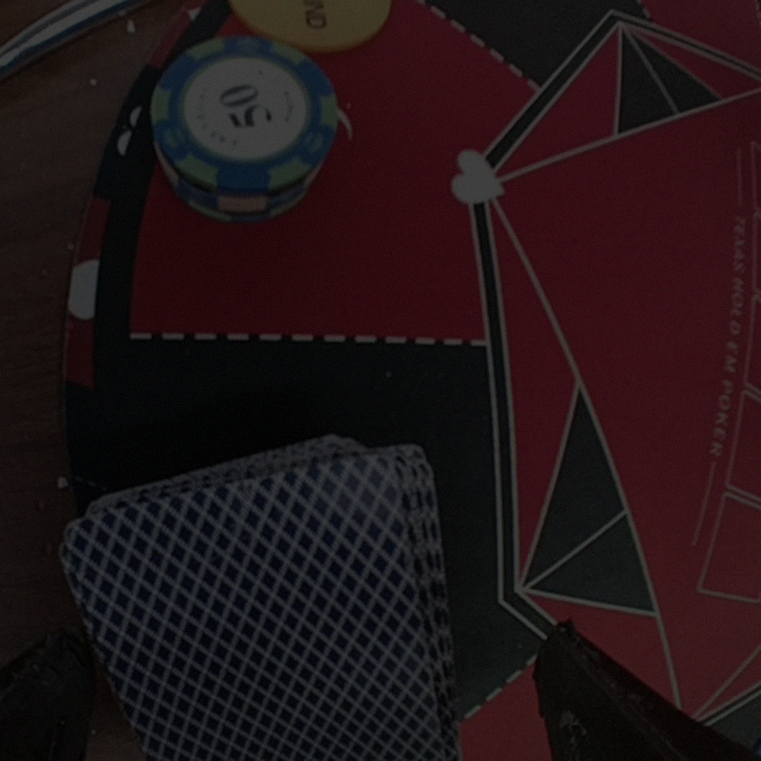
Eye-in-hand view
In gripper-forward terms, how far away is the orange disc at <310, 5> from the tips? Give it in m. 0.099
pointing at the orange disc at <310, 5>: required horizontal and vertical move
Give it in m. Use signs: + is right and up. [-0.003, +0.131]
